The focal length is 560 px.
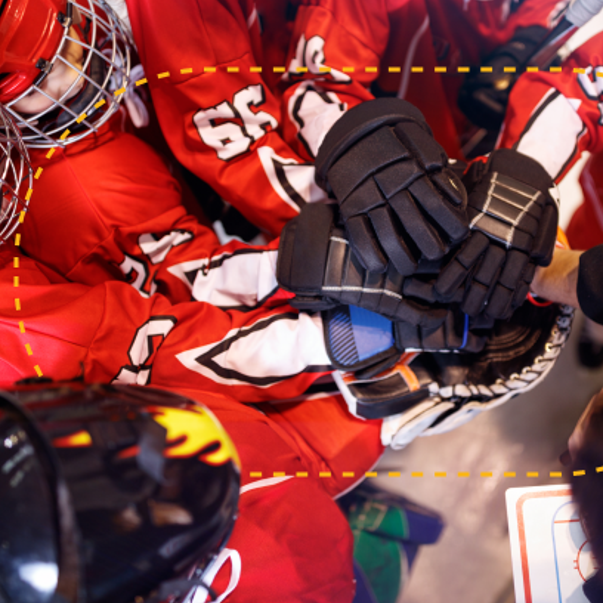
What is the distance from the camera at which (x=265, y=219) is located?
1176 millimetres

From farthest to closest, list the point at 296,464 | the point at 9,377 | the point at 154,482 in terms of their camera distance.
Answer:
the point at 296,464 → the point at 9,377 → the point at 154,482

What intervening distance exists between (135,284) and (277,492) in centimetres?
50

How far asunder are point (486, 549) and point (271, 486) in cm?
44

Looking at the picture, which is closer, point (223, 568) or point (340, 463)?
point (223, 568)

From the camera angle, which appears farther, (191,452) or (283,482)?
(283,482)

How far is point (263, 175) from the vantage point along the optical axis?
3.73 feet

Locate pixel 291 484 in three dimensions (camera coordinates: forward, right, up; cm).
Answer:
(106, -2, -33)

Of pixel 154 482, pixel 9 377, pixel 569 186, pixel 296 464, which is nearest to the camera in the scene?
pixel 154 482

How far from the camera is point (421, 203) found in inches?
33.9

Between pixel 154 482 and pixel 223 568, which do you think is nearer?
pixel 154 482

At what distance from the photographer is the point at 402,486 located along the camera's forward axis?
47.3 inches

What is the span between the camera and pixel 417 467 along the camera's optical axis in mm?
1209

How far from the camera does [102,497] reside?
675 mm

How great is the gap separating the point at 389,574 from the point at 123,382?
640mm

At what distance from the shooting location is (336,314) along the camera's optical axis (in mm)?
1074

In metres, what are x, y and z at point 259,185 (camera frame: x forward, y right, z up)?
(1.14, -0.09, 0.24)

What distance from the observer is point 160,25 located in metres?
1.05

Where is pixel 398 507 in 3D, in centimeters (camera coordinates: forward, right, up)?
(119, 20, -43)

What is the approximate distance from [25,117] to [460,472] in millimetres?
1081

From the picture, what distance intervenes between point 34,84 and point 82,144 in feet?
0.61

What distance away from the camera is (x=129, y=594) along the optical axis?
2.31 feet

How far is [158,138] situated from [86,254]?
0.33m
